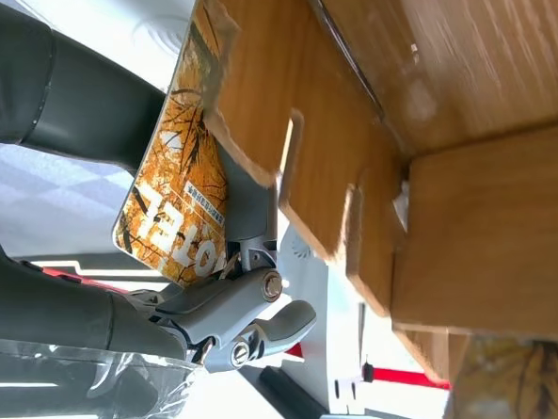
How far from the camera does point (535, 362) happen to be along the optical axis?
0.293 ft

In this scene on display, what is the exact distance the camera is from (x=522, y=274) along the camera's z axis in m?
0.098

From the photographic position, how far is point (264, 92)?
0.095 m

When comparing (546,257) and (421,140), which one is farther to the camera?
(421,140)

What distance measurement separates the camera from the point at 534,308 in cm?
9.4

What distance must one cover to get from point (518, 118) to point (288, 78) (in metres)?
0.062

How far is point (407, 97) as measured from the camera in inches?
4.74

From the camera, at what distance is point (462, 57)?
10.6 cm

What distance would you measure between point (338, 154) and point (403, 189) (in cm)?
2.9

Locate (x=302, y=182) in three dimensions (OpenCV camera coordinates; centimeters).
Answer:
(0.5, -0.7, 10.0)

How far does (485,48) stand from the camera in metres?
0.103

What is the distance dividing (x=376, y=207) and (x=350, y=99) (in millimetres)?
32

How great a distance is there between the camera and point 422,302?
110mm

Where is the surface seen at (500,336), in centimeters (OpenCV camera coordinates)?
(5.1, 2.9, 9.8)

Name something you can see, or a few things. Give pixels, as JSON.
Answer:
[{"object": "orange hotel key card", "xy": [176, 192]}]

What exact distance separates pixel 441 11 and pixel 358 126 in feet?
0.113
